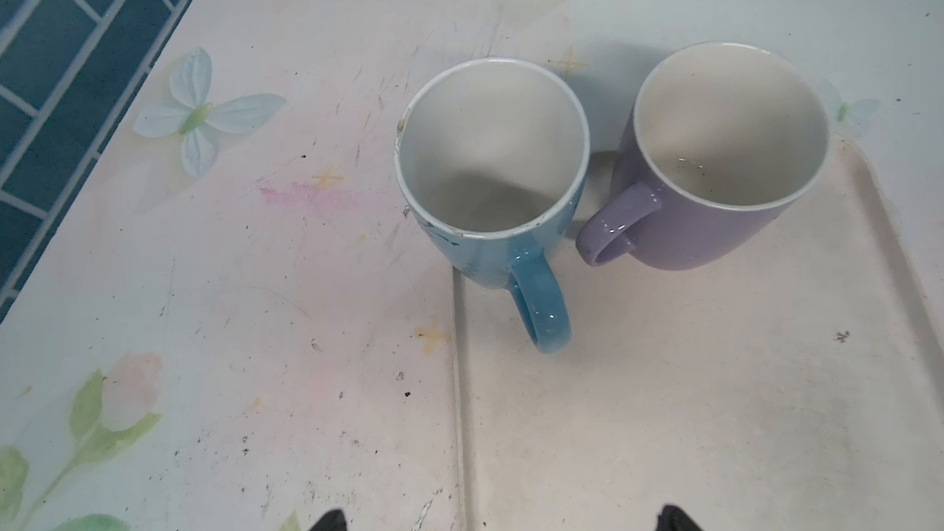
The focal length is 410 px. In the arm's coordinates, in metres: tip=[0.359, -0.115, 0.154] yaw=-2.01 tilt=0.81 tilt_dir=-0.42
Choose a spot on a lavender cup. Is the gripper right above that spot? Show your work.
Lavender cup: at (726, 141)
Where the gripper would land: (505, 465)
Error right in the picture ~ 0.136 m
Error up in the picture ~ 0.172 m
Picture right, in the arm's axes = (cos(yaw), sin(yaw)) = (cos(-2.01), sin(-2.01)) = (-0.425, -0.905)
Picture up, in the arm's axes = (-sin(yaw), cos(yaw)) = (0.905, -0.425)
Move = error right * picture right + error up * picture up = 0.136 * (-0.425, -0.905) + 0.172 * (0.905, -0.425) = (0.098, -0.196) m
New position = tip + move = (0.359, -0.115) + (0.098, -0.196) = (0.457, -0.311) m
Distance to move = sqrt(0.098**2 + (-0.196)**2) = 0.219 m
Lined up (within 0.02 m)? 0.219 >= 0.02, so no
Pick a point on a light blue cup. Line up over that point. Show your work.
Light blue cup: at (492, 131)
Where the gripper would land: (505, 465)
Error right in the picture ~ -0.005 m
Error up in the picture ~ 0.154 m
Picture right, in the arm's axes = (cos(yaw), sin(yaw)) = (cos(-2.01), sin(-2.01)) = (-0.425, -0.905)
Picture up, in the arm's axes = (-sin(yaw), cos(yaw)) = (0.905, -0.425)
Move = error right * picture right + error up * picture up = -0.005 * (-0.425, -0.905) + 0.154 * (0.905, -0.425) = (0.141, -0.061) m
New position = tip + move = (0.359, -0.115) + (0.141, -0.061) = (0.500, -0.176) m
Distance to move = sqrt(0.141**2 + (-0.061)**2) = 0.154 m
Lined up before moving (within 0.02 m)? 0.154 >= 0.02, so no
